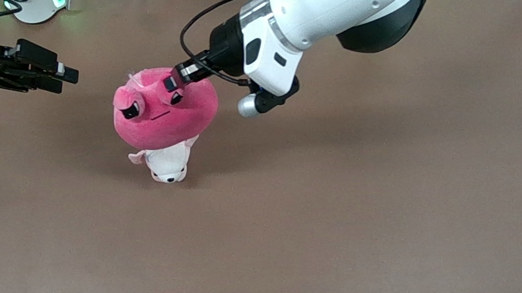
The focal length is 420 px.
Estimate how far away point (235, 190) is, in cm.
110.0
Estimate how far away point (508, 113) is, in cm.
116.1
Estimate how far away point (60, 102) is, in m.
1.20
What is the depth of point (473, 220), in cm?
105.7
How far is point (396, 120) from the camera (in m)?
1.16
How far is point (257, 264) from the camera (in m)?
1.03
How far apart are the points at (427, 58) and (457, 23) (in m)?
0.16
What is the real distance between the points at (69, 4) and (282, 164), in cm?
81.7
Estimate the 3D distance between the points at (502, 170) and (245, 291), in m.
0.74
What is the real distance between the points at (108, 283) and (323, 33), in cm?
79.9
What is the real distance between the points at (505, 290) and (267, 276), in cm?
55.8
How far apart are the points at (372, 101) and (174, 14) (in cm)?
63.3
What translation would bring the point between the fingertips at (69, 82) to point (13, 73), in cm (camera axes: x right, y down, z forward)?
-5.1, 0.1, -8.2
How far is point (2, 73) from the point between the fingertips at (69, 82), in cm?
10.5
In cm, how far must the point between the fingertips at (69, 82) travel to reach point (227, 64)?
27.3
